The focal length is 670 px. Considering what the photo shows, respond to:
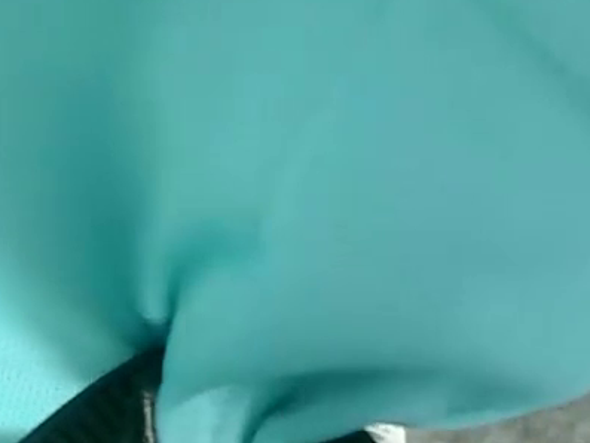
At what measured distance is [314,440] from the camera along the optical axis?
0.106 metres

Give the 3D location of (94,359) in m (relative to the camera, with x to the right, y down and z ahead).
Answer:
(-0.037, 0.025, 0.119)

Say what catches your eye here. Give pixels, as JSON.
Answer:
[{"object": "teal shirt", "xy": [351, 177]}]

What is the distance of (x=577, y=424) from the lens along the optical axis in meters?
0.125

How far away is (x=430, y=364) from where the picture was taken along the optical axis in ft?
0.372

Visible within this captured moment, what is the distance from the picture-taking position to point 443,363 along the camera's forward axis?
0.372 feet

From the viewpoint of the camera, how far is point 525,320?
11.2 centimetres

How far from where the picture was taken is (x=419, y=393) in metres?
0.115

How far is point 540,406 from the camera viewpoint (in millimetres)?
119

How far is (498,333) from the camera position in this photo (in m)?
0.112
